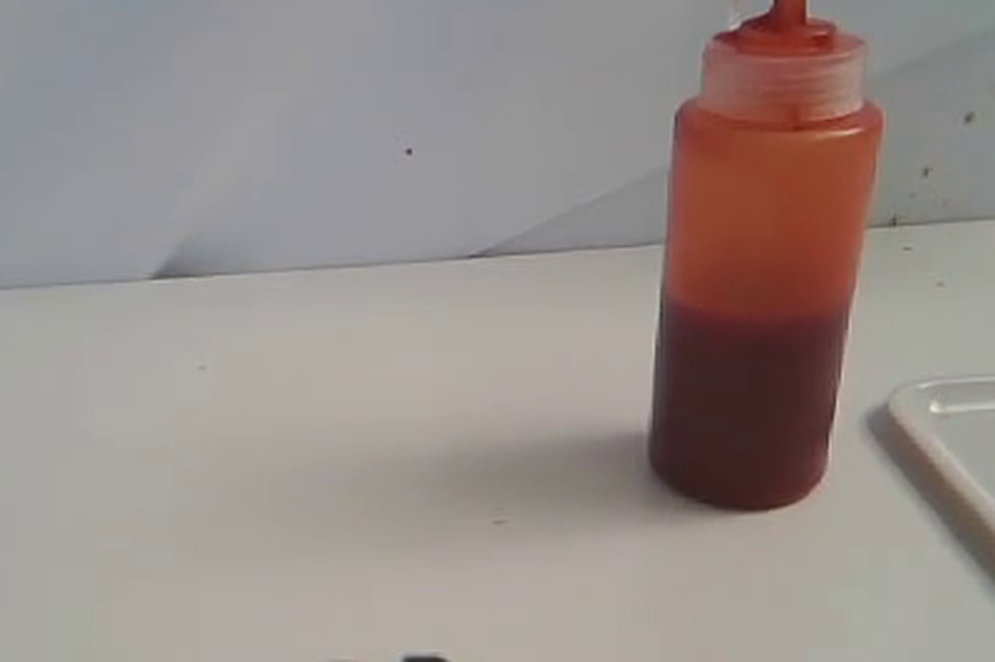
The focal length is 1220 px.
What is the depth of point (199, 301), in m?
0.649
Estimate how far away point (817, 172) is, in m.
0.402
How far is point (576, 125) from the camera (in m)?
0.653
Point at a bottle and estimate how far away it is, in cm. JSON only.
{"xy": [767, 241], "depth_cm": 41.5}
